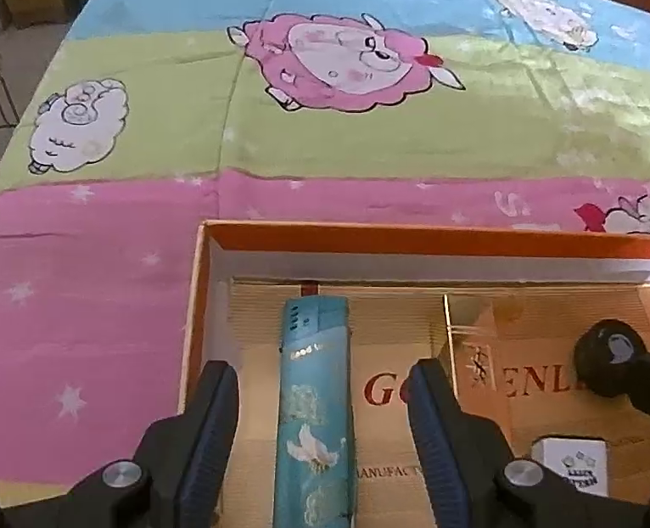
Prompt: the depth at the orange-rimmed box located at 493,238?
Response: Approx. 178 mm

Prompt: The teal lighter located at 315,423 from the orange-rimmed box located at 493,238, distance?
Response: Approx. 89 mm

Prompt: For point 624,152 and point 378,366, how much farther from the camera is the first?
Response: Approx. 93 mm

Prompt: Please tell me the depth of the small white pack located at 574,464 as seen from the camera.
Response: Approx. 143 mm

